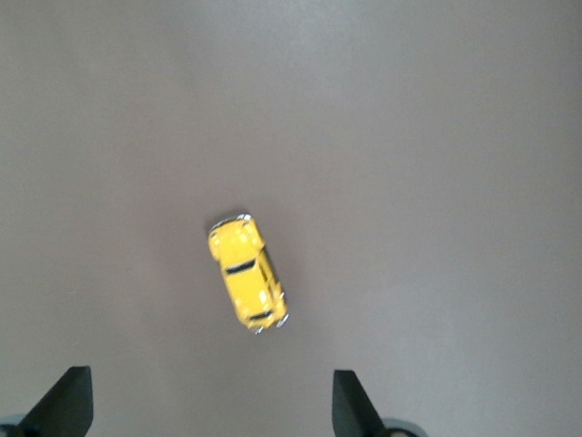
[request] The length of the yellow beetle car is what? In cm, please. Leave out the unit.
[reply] 10.9
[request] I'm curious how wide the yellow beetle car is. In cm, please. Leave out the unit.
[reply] 4.4
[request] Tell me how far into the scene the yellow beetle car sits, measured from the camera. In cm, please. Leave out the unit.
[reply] 37.1
